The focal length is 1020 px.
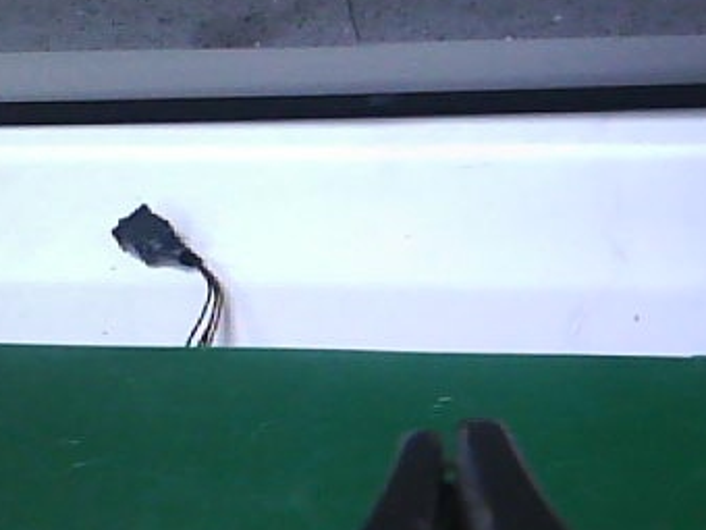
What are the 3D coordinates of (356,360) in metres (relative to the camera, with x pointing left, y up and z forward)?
(-0.001, -0.032, 0.342)

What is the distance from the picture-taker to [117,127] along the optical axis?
536mm

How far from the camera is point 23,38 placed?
1.598 feet

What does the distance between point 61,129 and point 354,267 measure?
0.188 meters

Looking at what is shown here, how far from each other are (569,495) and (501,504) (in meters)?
0.220

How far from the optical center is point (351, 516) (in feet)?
1.023

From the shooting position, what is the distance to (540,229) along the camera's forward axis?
446mm

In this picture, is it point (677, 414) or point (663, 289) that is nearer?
point (677, 414)

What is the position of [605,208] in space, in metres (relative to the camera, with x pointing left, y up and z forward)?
(-0.112, 0.025, 0.445)

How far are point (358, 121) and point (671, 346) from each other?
0.195 meters

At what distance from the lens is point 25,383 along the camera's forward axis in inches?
14.31

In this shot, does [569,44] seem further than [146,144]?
No

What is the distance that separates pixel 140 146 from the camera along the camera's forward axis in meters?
0.524

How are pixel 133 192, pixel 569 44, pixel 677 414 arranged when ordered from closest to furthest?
pixel 677 414
pixel 569 44
pixel 133 192

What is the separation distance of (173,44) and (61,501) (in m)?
0.225

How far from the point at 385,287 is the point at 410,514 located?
1.153 ft

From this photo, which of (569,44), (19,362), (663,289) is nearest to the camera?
(19,362)

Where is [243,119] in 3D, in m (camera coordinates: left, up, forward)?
(0.055, 0.074, 0.525)

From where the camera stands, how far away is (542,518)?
90mm

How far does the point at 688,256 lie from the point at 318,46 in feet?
0.612

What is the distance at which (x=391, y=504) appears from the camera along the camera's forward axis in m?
0.094

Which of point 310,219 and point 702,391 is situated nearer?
point 702,391

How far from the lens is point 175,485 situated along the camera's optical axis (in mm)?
330
